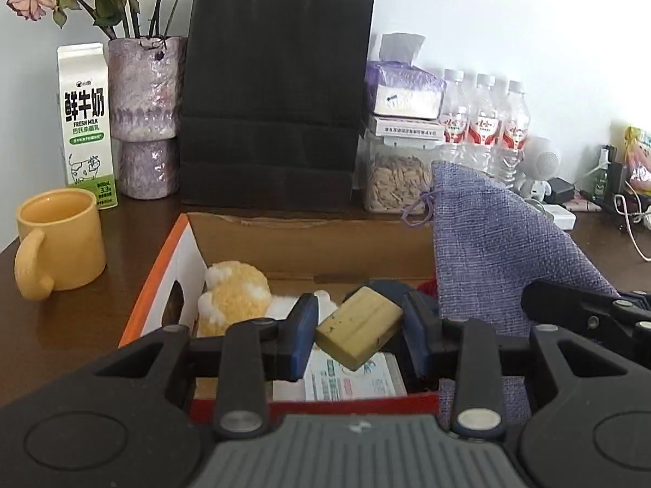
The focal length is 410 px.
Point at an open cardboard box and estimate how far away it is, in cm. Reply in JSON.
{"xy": [309, 241], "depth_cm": 40.4}
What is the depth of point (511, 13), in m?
0.649
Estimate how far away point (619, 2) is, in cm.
66.5
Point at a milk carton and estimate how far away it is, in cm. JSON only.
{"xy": [85, 126], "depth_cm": 45.0}
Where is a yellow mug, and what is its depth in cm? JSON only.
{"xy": [61, 241], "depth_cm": 30.9}
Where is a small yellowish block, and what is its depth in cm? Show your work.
Location: (359, 328)
Endpoints: (338, 307), (381, 347)
Size in the image = sqrt((381 - 338)^2 + (347 - 307)^2) = 59 px
Physical size: about 2.1 cm
Distance from the camera = focal length * physical size / size in the image = 410 * 2.1 / 59 = 14.6 cm
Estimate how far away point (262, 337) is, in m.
0.097
